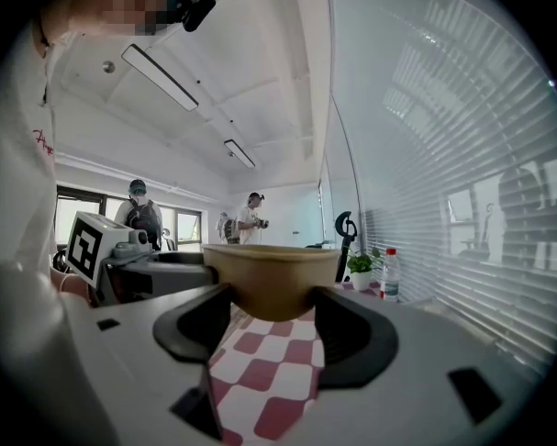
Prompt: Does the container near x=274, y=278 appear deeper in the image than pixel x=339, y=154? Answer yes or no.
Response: no

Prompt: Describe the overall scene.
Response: A wide-angle view shows a gripper in a bright white room, with a tan bowl-like object held between its dark fingers above a checkered surface. A plant and a bottle are to the right, near a glossy wall or panel reflecting the room. People stand in the background near windows.

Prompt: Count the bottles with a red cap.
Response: There is one bottle with a red cap.

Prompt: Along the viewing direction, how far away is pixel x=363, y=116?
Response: roughly 0.62 m

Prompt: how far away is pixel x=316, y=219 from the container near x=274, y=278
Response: roughly 4.05 m

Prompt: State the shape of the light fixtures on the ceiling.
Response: Long, thin rectangles

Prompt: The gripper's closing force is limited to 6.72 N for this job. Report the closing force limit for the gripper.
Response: The gripper's closing force limit is 6.72 N.

